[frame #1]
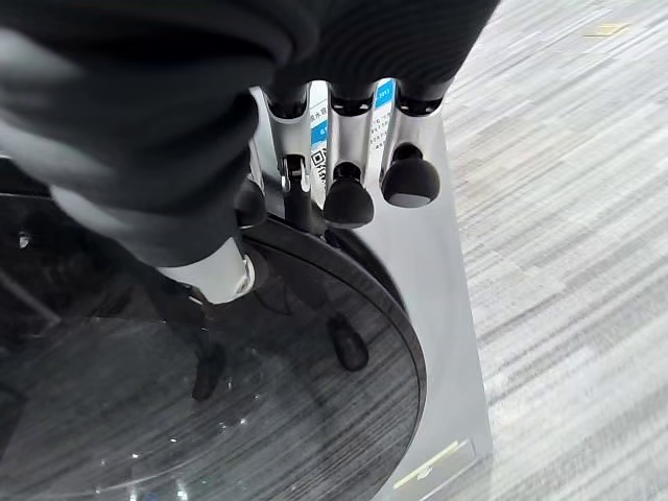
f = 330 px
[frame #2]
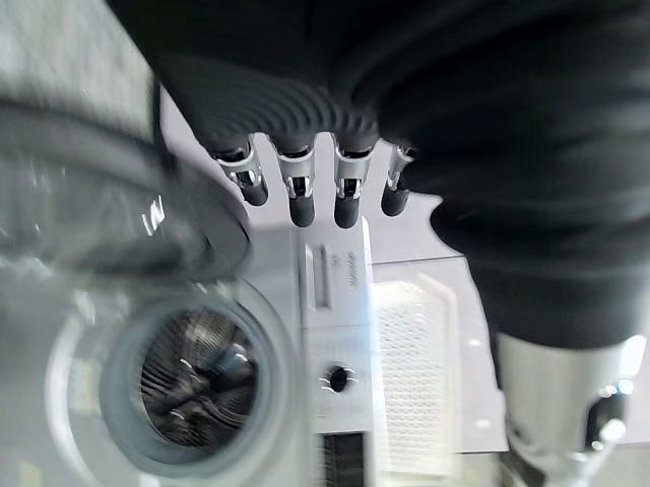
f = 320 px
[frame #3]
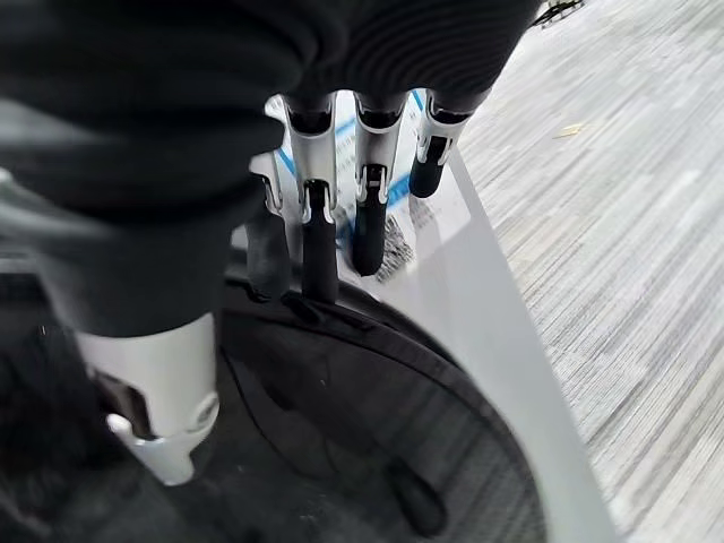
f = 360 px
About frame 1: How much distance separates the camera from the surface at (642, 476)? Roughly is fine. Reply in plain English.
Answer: About 0.36 m.
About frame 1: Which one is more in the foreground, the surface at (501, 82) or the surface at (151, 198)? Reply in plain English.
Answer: The surface at (151, 198) is the nearer one.
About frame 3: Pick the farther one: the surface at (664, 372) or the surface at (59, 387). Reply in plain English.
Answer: The more distant is the surface at (664, 372).
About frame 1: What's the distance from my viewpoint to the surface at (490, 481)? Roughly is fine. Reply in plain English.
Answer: About 0.41 m from the camera.
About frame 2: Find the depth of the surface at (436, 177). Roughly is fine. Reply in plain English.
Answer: I'd estimate 0.07 m.
